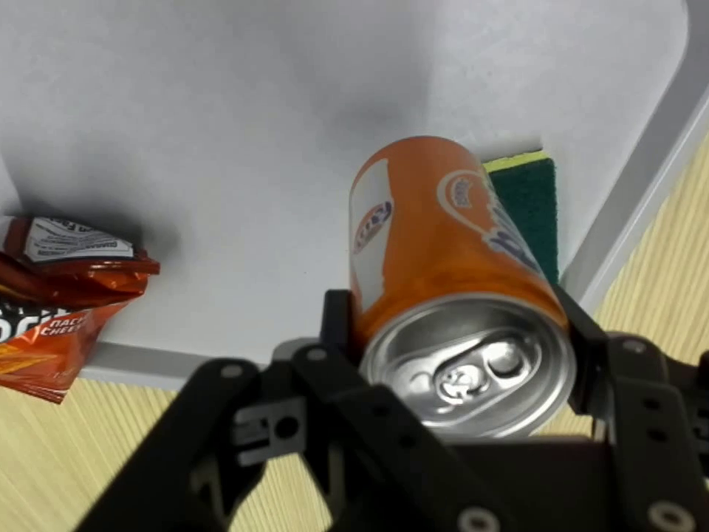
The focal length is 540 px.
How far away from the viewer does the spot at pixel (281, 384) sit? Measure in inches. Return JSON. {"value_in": 4.7}
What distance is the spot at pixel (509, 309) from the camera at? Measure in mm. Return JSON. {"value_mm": 127}
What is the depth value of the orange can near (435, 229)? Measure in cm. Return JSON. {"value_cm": 14.3}
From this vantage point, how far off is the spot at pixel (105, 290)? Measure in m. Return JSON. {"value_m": 0.267}
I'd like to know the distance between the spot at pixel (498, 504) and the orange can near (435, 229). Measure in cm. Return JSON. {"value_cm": 8.1}
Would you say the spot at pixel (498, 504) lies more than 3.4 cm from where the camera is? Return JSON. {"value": true}
